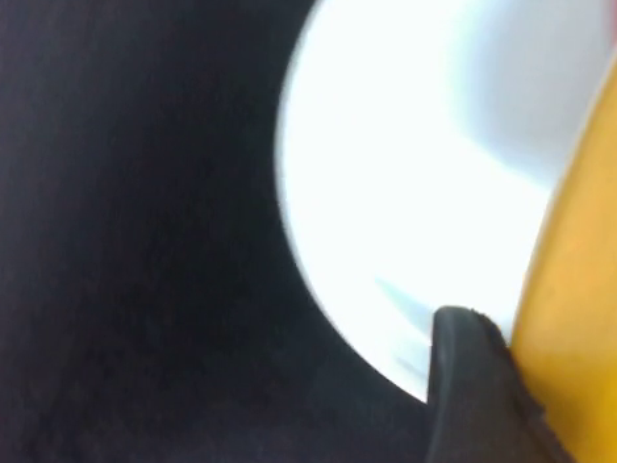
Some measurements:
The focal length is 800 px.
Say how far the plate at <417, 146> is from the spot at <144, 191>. 94 mm
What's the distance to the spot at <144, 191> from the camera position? 274 mm
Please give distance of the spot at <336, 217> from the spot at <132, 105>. 79 mm
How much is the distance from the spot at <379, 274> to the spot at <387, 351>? 26 mm
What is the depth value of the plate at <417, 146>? 257 mm
